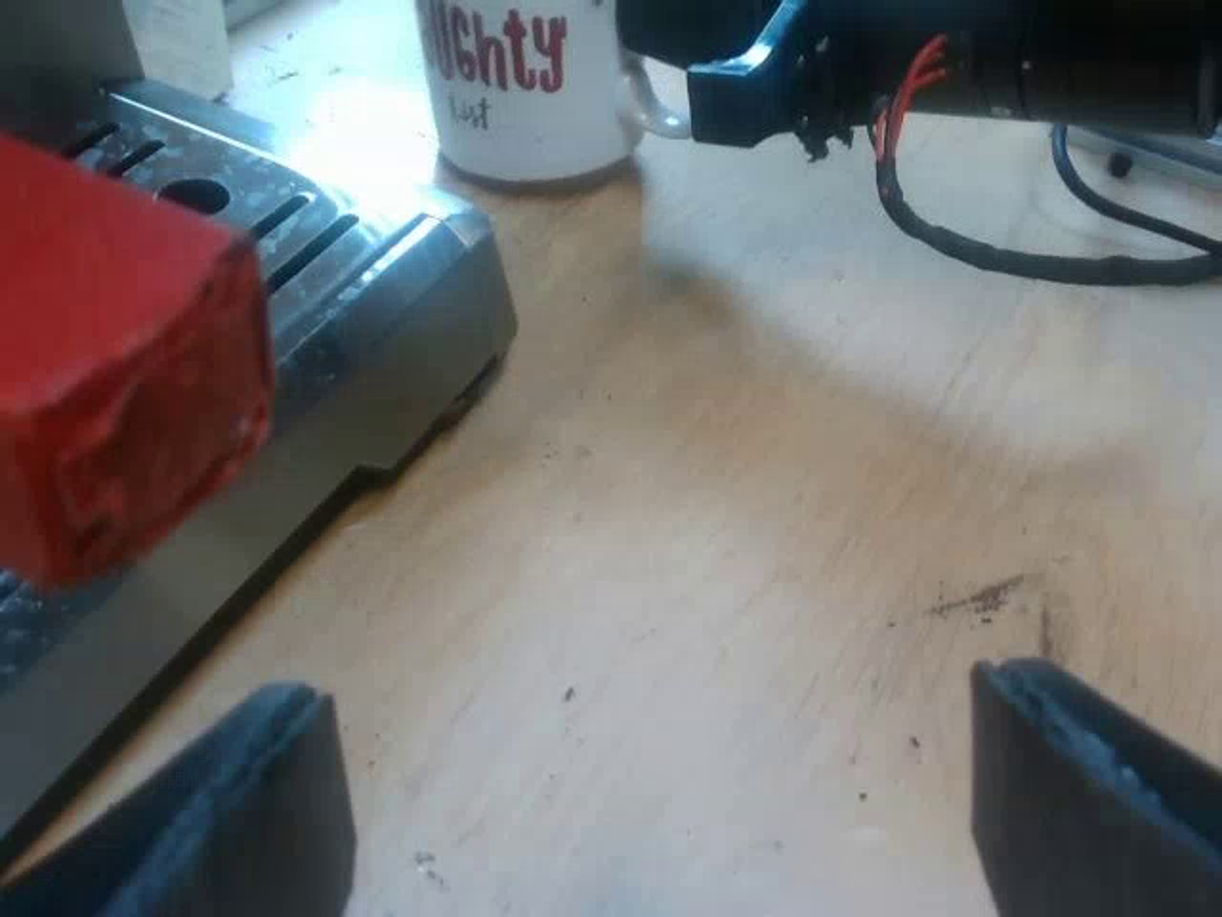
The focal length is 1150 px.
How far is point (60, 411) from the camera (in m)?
0.062
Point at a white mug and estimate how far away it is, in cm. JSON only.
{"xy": [526, 88], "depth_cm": 39.3}
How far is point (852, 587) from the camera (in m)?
0.309
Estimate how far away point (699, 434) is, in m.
0.345
